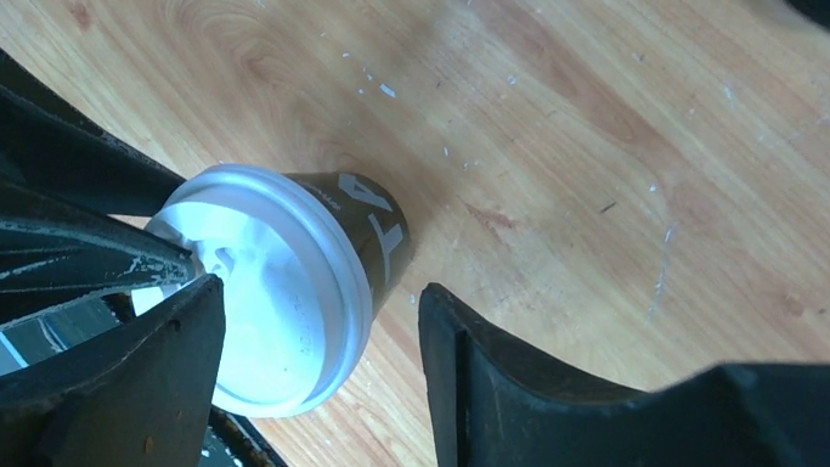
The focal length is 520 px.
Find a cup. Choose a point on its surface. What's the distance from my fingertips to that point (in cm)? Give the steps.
Where the fingertips would meet: at (320, 288), depth ~ 14.9 cm
Cup: at (301, 236), depth ~ 15.3 cm
Forward = object depth - fingertip depth = 15.3 - 14.9 = 0.4 cm
Right of the fingertips ~ -0.6 cm
Down from the fingertips ~ -1.4 cm
Distance = sqrt(forward**2 + right**2 + down**2) = sqrt(0.4**2 + (-0.6)**2 + (-1.4)**2) = 1.6 cm
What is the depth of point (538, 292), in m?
0.23
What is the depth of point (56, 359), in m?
0.09
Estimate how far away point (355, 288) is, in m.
0.16
